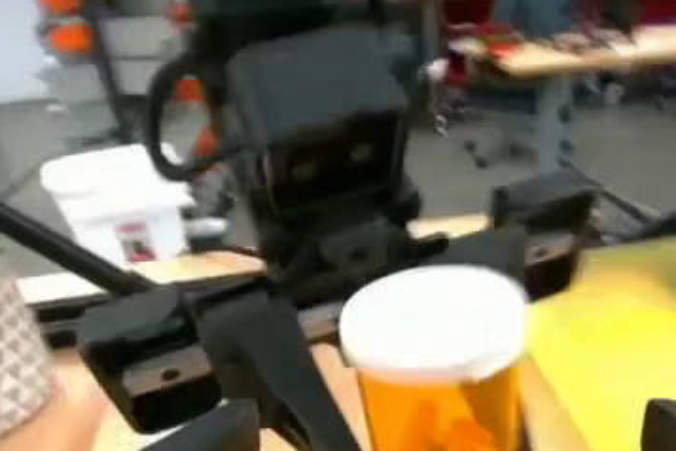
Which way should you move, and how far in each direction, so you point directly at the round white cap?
Slide 1 millimeter to the left and 3 millimeters up.
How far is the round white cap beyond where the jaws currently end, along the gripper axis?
Approximately 37 millimeters.
